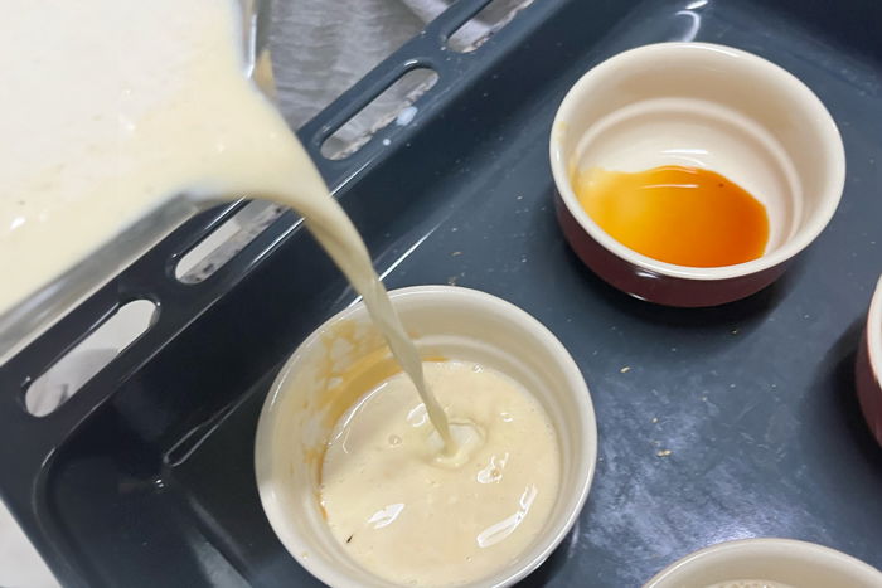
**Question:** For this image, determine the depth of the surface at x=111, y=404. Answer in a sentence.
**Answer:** The distance from the camera to the surface at x=111, y=404 is 0.351 m.

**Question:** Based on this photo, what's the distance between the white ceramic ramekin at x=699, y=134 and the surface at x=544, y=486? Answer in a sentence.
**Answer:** The straight-line distance between the white ceramic ramekin at x=699, y=134 and the surface at x=544, y=486 is 0.132 m.

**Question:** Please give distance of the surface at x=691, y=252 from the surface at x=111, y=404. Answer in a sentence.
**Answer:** The 3D distance between the surface at x=691, y=252 and the surface at x=111, y=404 comes to 0.174 m.

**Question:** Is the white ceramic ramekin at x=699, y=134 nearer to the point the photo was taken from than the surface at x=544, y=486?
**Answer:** No

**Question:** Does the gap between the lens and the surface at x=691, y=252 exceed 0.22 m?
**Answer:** Yes

